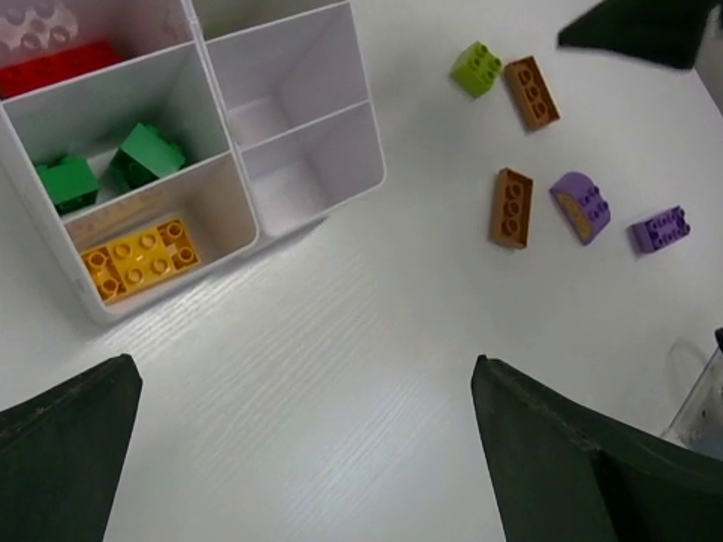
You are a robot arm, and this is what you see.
1. Estimate the distance between the camera and the surface at (x=336, y=385). [inches]
16.0 inches
2. Please report the distance between the lens and the surface at (x=371, y=41). [inches]
18.9 inches
3. What's the distance between the surface at (x=24, y=304) and the surface at (x=463, y=285) (inches)?
12.4 inches
4. What distance is the surface at (x=491, y=247) from the camera at (inches)?
19.7 inches
